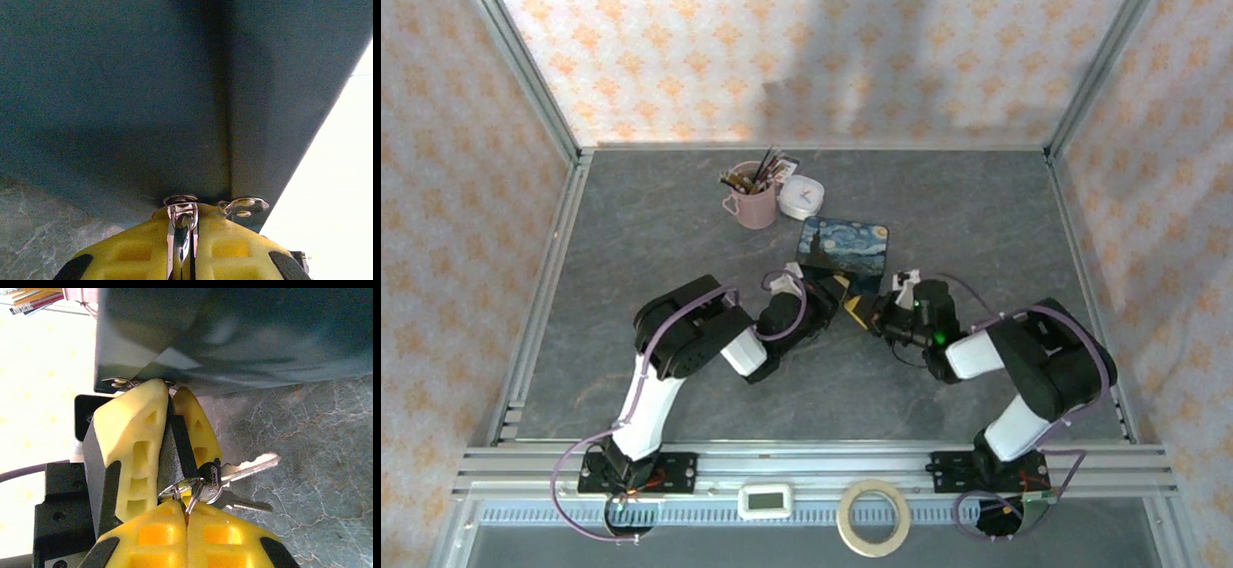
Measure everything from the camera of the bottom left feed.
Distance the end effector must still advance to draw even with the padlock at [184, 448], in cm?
Estimated 0.8cm.
